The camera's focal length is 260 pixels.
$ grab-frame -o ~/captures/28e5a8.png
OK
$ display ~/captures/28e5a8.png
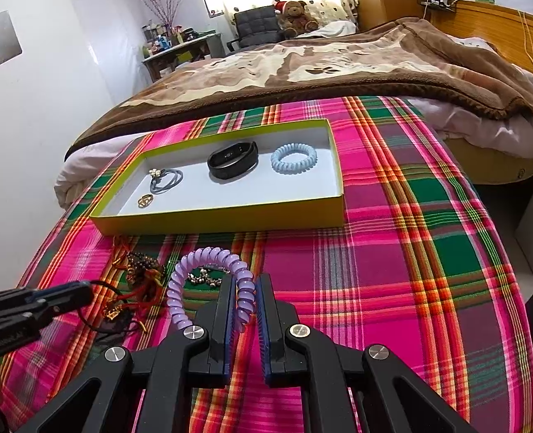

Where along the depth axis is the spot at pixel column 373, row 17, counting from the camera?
1.509 metres.
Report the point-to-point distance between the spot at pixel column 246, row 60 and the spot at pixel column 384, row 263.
1.401 metres.
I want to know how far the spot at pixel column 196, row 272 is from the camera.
0.205 metres.
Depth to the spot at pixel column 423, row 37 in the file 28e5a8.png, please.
0.940 metres.
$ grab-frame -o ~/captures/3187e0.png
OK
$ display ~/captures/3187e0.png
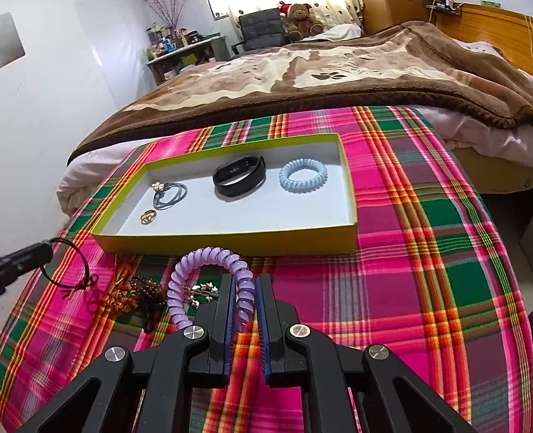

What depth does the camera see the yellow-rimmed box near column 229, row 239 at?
0.203 metres.
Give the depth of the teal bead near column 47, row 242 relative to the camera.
0.161 metres.
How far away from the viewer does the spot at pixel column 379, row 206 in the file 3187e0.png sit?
0.227 metres.
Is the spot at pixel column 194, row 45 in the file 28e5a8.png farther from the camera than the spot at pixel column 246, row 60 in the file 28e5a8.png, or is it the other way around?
The spot at pixel column 194, row 45 in the file 28e5a8.png.
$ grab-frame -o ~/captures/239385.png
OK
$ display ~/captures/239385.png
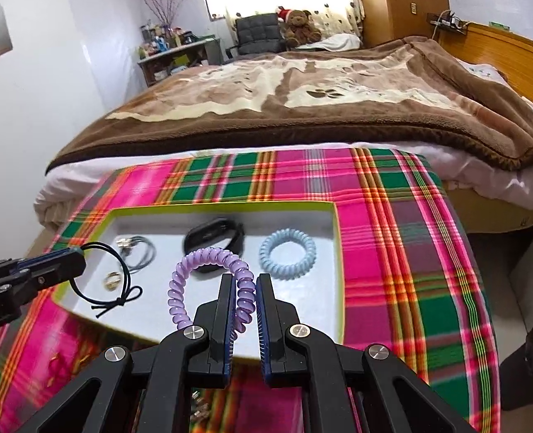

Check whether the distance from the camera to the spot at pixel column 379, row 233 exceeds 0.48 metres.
Nope.
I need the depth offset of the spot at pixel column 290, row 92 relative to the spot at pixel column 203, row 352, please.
0.793 metres.
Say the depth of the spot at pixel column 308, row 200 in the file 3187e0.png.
0.253 metres.
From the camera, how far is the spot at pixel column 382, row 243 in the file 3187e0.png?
0.197 metres.
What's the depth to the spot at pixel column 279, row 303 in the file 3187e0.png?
0.093 metres.
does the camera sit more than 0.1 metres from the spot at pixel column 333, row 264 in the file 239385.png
Yep.
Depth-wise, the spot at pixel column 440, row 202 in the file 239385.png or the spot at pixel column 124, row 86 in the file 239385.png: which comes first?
The spot at pixel column 440, row 202 in the file 239385.png.
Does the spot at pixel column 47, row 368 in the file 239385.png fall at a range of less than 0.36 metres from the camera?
Yep.
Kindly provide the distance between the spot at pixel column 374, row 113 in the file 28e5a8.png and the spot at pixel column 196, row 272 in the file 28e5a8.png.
0.333 metres.
